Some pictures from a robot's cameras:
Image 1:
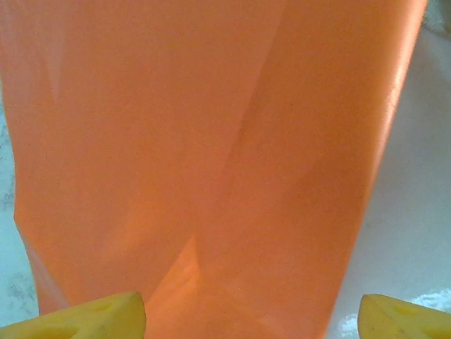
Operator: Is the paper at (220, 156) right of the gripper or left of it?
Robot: The paper at (220, 156)? left.
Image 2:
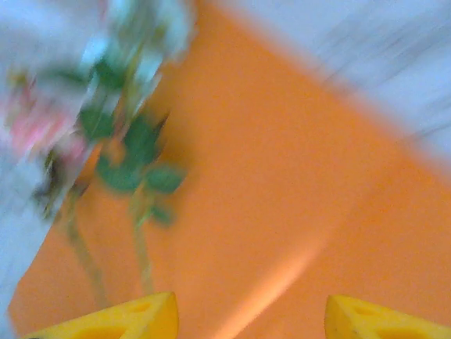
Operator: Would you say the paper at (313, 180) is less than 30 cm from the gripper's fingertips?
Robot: yes
